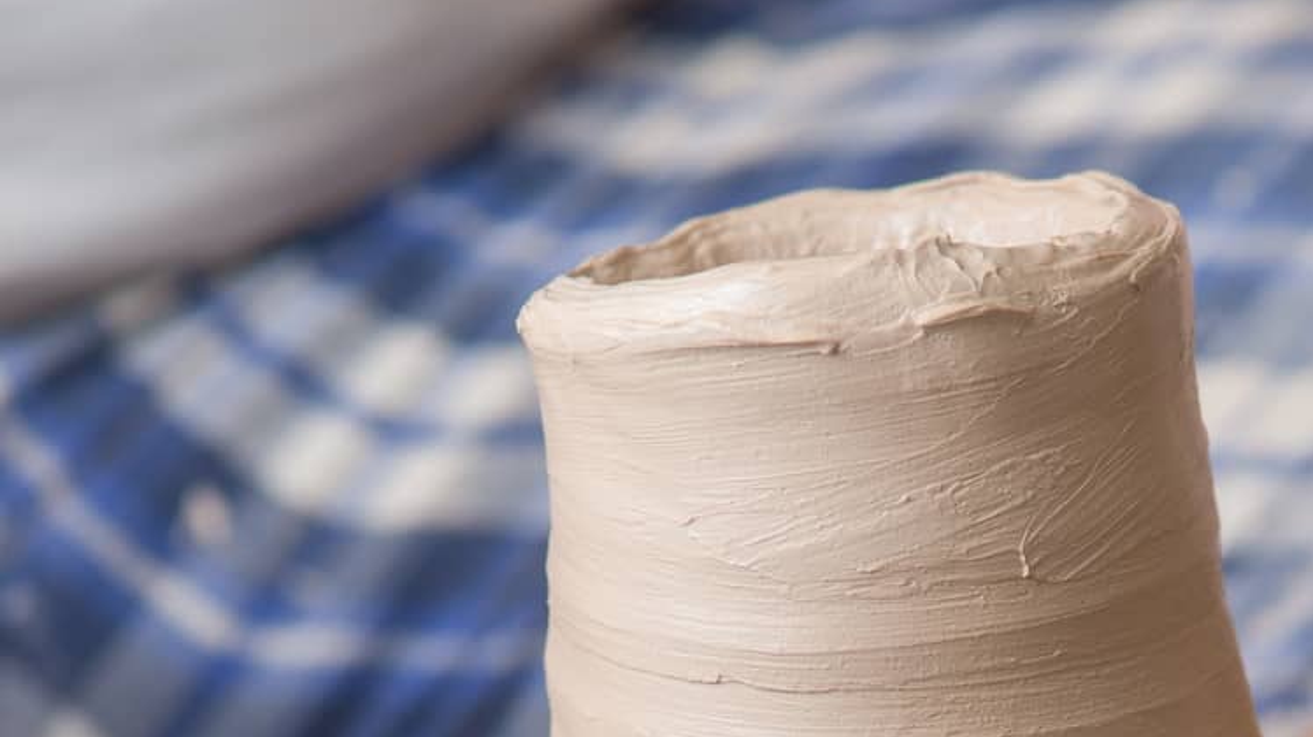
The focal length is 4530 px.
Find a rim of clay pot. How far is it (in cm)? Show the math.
Position in the image: (857, 264)
Endpoints: (520, 314), (1178, 220)
Size in pixels = sqrt((1178 - 520)^2 + (314 - 220)^2) = 665 px
True size ≈ 6.9 cm
Distance from the camera = focal length * true size / size in pixels = 4530 * 6.9 / 665 = 47.0 cm
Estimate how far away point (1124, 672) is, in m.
0.479
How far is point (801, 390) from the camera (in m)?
0.461
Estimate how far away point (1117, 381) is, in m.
0.471
